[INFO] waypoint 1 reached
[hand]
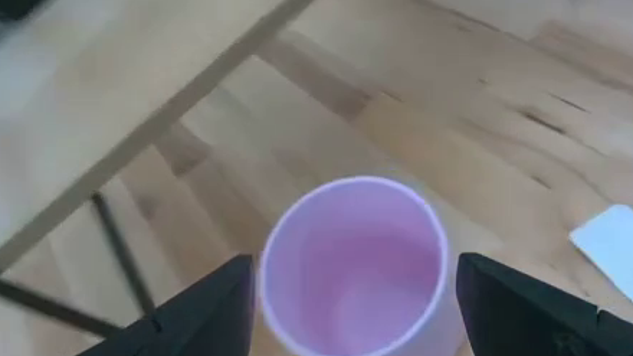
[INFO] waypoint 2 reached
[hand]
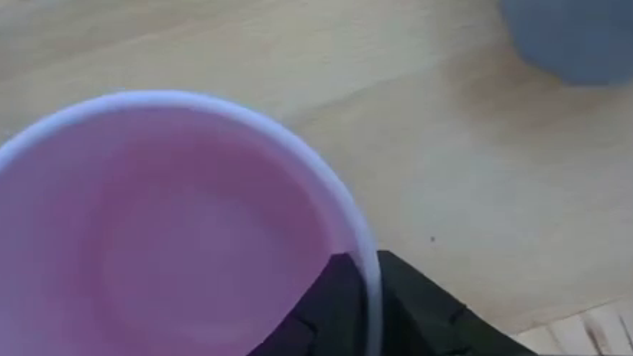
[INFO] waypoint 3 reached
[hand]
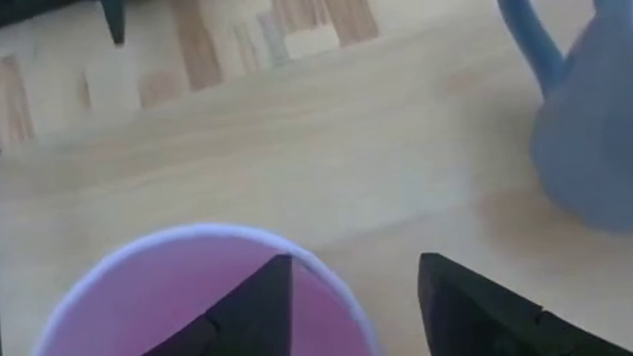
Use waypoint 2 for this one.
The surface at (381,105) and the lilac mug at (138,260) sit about 0.103 m from each other.
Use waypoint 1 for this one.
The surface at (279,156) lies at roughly 0.378 m from the camera.
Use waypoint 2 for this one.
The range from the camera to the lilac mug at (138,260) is 0.127 m.
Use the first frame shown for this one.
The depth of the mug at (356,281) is 0.276 m.
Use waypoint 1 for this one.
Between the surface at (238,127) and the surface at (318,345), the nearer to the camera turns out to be the surface at (318,345).
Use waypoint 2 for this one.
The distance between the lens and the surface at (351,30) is 0.183 m.
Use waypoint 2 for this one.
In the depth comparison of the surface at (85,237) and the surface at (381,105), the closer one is the surface at (85,237).
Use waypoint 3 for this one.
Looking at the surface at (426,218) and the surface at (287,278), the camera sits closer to the surface at (287,278).
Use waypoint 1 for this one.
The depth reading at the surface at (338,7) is 0.449 m.
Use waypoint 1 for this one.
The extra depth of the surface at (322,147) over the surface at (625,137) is 0.087 m.
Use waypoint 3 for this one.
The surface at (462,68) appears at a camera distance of 0.217 m.
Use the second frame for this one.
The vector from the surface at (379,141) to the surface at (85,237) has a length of 0.105 m.
